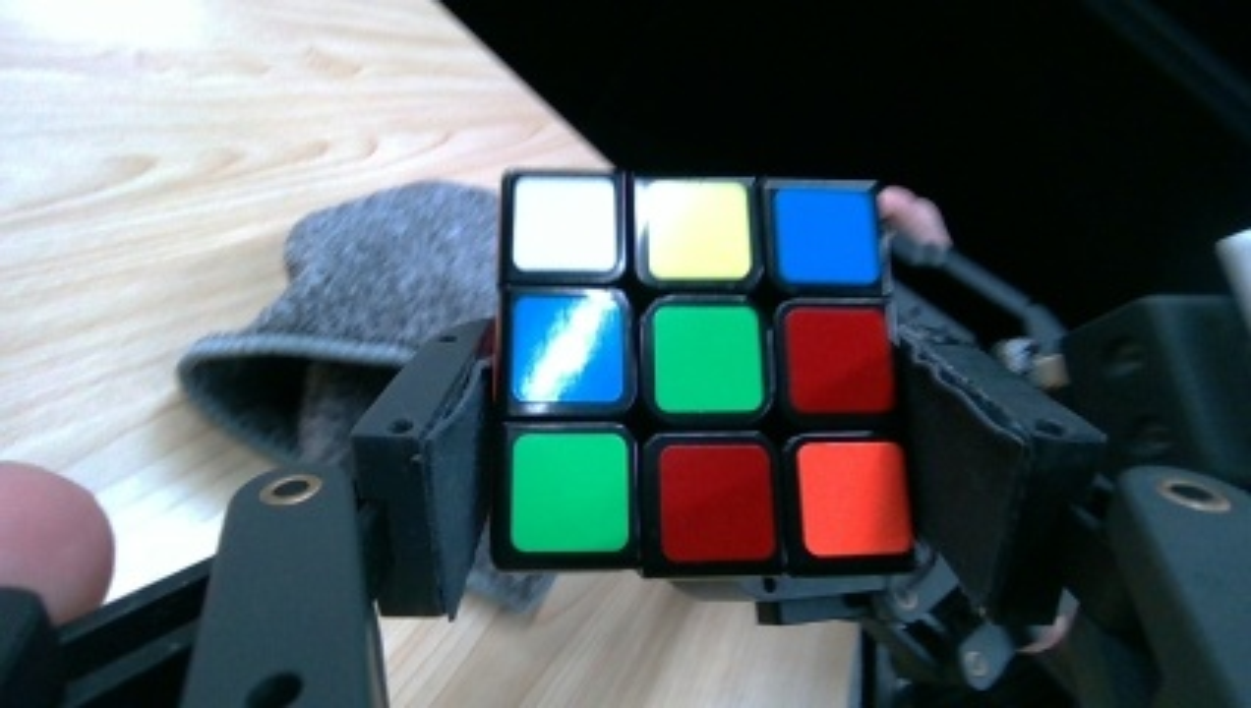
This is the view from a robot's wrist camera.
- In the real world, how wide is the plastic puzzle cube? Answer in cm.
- 5.7cm
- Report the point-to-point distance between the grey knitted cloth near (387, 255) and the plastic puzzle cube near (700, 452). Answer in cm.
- 14.5cm
